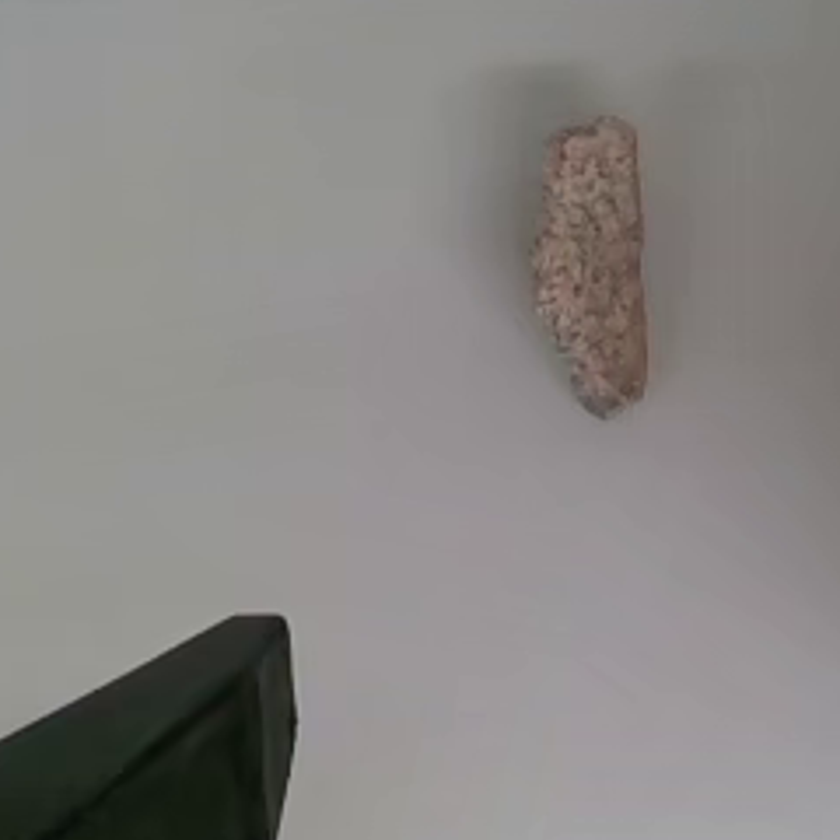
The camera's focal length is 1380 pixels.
Operator: Check the length of the rock. Give it in inches.
Robot: approximately 2.6 in
